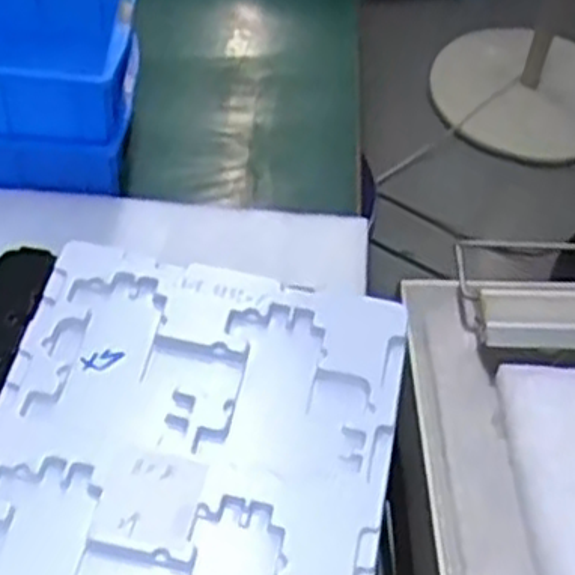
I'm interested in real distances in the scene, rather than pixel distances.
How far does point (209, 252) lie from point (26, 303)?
0.147m

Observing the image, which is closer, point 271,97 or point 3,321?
point 3,321

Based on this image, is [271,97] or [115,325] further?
[271,97]

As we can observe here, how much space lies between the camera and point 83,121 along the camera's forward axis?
64.6 cm

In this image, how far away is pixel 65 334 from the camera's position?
1.833ft

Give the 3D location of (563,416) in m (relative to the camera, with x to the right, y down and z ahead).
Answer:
(0.184, 0.086, 0.652)

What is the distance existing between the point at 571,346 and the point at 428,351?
0.097 metres

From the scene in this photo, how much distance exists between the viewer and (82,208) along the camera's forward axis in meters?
0.686

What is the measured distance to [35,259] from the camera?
0.601 metres

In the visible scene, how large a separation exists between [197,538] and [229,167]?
1.128ft

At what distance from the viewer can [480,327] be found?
2.251ft

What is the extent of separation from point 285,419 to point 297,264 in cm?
16.1

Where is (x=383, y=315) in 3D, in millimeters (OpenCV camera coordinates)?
(58, 17, 591)

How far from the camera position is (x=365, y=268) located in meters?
0.677

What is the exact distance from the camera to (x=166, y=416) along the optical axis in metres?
0.538

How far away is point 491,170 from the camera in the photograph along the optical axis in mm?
1853

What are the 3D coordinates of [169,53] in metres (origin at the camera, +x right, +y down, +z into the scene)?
(-0.107, -0.212, 0.875)

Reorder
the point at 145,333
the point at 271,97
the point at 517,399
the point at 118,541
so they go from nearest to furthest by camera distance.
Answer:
1. the point at 118,541
2. the point at 145,333
3. the point at 517,399
4. the point at 271,97

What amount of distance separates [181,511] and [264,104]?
388 millimetres

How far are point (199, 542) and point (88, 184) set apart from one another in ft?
0.989

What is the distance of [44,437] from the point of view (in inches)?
20.36

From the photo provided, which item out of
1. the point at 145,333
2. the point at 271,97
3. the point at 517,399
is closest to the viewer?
the point at 145,333

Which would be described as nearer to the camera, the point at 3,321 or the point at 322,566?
the point at 322,566
